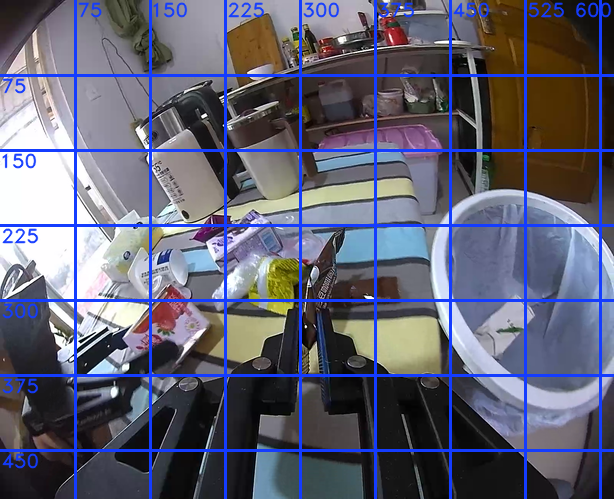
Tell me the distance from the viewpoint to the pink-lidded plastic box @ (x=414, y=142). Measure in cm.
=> Its depth is about 78.9 cm.
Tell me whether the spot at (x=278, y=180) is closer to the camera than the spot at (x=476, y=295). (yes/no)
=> no
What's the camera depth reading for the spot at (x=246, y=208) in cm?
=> That's 36.8 cm.
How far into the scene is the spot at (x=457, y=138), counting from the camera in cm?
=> Roughly 99.5 cm from the viewpoint.
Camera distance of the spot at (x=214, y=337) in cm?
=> It's 20.1 cm away.
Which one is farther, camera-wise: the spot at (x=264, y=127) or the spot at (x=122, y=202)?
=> The spot at (x=122, y=202) is further away.
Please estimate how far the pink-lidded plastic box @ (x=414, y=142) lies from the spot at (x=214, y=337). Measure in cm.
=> That's roughly 95.2 cm.
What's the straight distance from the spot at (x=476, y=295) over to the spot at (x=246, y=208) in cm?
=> I'd say 36.2 cm.
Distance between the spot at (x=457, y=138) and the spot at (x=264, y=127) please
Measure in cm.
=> I'd say 126.0 cm.
